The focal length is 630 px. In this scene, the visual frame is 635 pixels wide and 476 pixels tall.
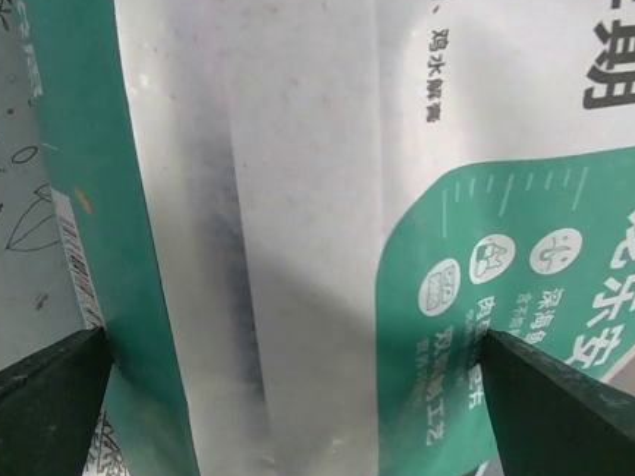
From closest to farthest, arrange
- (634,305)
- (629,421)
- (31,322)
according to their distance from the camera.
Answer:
(629,421), (634,305), (31,322)

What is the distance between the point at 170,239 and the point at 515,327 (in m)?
0.084

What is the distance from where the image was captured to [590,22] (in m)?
0.113

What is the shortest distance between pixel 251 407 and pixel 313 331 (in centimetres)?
2.0

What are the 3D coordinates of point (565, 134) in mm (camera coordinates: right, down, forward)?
(47, -19, 121)

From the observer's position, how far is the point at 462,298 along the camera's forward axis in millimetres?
132

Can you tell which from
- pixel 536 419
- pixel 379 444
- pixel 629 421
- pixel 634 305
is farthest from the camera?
pixel 634 305

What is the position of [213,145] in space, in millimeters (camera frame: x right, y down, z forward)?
(-17, -15, 101)

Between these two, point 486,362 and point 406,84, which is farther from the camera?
point 486,362

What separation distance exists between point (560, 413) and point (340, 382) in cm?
4.1

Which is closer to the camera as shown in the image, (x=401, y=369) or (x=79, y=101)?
(x=79, y=101)

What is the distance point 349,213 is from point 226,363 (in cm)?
3.6

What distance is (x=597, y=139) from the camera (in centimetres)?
12.4

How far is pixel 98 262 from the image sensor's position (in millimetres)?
123

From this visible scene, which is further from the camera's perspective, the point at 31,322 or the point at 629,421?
the point at 31,322

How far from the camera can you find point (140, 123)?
99mm

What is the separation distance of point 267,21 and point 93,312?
0.256 ft

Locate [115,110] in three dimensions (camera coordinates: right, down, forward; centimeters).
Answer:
(-3.2, -2.0, 10.1)

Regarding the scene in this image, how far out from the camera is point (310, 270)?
0.112 metres

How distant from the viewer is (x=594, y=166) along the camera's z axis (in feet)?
0.418

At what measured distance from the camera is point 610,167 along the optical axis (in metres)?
0.129

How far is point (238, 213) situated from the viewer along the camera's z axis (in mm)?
106

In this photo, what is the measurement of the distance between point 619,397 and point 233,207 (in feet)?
0.232
